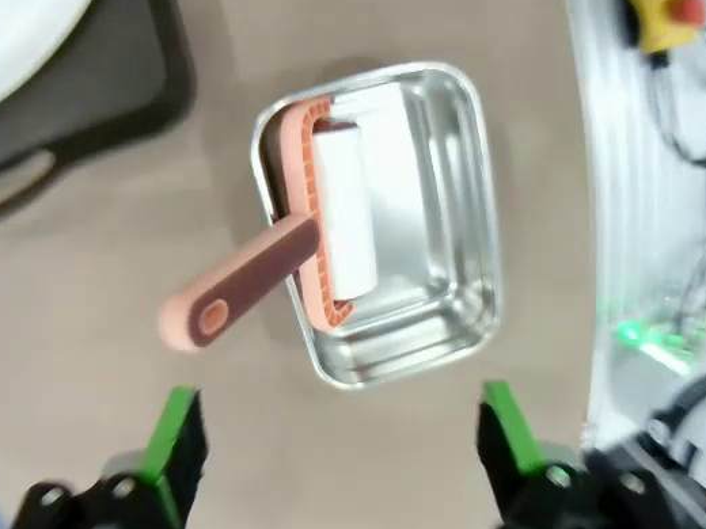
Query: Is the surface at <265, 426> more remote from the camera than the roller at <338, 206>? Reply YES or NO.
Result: YES
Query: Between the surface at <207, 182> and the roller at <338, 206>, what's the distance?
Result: 0.089 m
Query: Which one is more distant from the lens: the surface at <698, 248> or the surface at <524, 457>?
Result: the surface at <698, 248>
